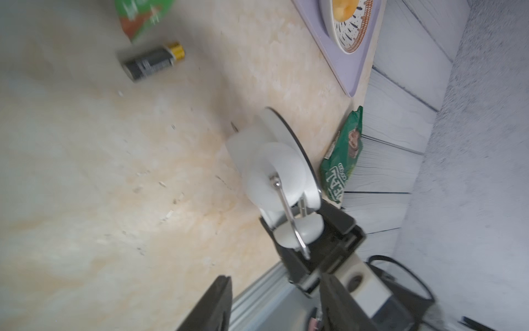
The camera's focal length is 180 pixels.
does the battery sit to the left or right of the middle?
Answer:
left
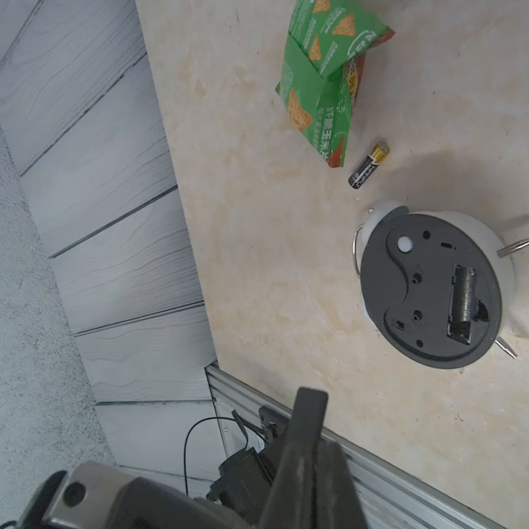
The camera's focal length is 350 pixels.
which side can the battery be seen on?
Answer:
right
